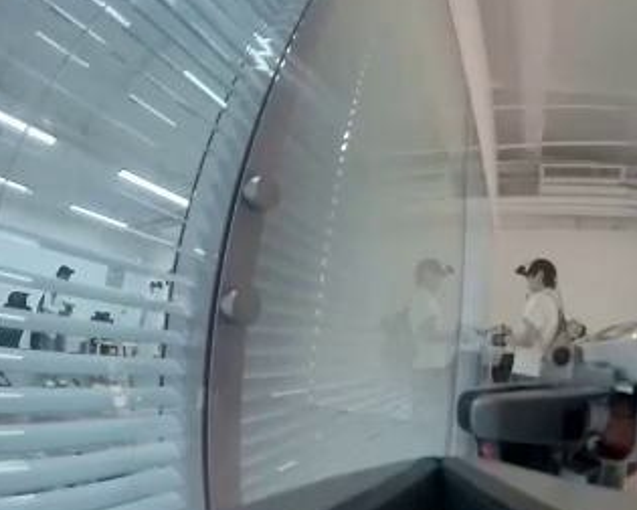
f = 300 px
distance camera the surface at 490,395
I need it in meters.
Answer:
0.13 m.
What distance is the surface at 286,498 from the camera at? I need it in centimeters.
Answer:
7 cm.
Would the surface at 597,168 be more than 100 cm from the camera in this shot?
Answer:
Yes.
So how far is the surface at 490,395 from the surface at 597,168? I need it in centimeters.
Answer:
320 cm.
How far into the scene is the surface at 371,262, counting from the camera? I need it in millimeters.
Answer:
458 mm.
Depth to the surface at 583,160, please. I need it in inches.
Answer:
93 in.
